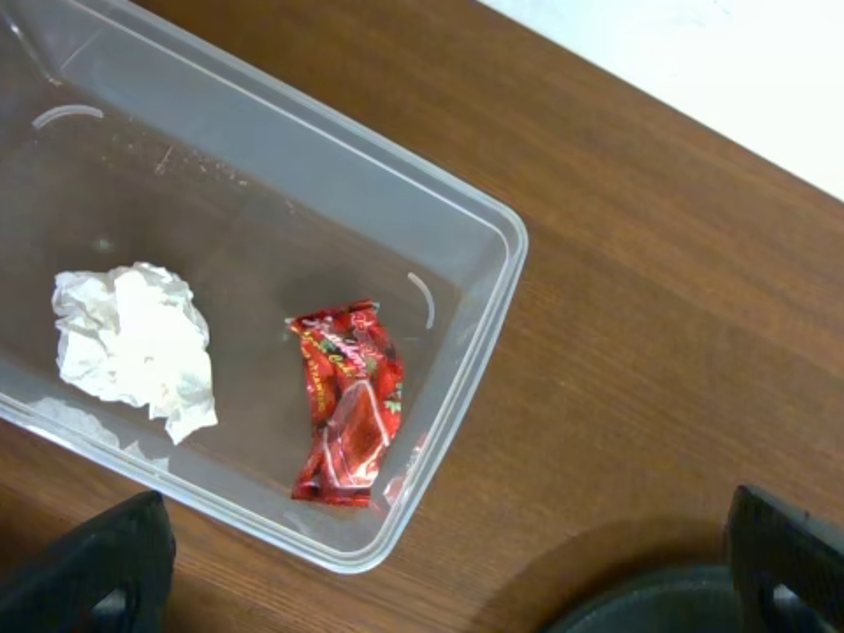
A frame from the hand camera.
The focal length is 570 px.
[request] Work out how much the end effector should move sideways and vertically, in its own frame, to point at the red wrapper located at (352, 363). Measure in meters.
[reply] 0.06 meters left and 0.09 meters down
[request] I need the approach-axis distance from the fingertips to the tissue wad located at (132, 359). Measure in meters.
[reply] 0.18 meters
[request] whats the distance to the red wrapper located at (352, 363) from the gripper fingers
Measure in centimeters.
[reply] 23 centimeters
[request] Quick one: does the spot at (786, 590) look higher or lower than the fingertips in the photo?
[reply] lower
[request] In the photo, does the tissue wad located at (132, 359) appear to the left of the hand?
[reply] yep
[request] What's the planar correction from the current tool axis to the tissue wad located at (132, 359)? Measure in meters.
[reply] 0.17 meters left and 0.08 meters down
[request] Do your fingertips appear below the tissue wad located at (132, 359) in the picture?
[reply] yep
